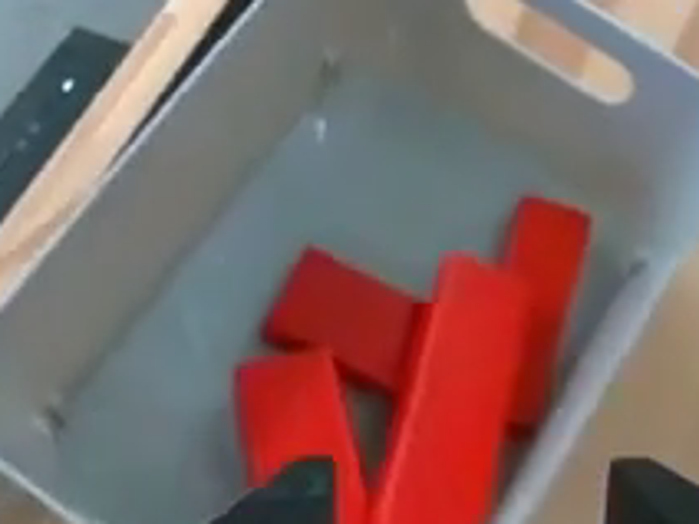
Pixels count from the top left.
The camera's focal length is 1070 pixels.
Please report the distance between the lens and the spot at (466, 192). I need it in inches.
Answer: 14.2 inches
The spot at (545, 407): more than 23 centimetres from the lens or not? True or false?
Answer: True
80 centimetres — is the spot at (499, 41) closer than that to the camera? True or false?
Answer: True
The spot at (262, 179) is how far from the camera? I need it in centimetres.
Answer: 35.9 centimetres
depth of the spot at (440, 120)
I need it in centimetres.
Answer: 37.0 centimetres
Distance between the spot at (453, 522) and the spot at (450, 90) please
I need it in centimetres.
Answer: 14.9 centimetres
